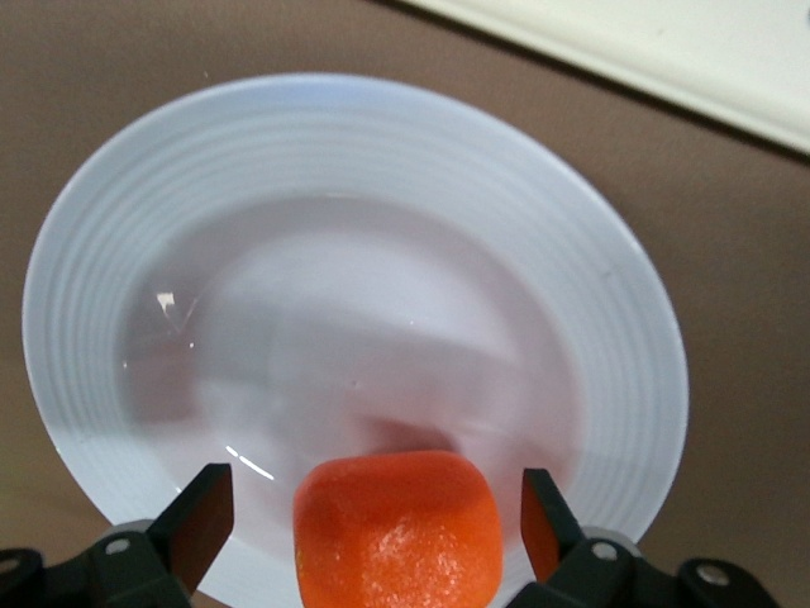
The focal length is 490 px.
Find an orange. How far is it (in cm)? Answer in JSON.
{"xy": [398, 531], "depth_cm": 14.3}
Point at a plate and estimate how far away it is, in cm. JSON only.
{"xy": [299, 271], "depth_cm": 16.3}
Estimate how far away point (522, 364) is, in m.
0.17
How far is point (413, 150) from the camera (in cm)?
13.0
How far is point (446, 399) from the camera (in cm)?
18.1
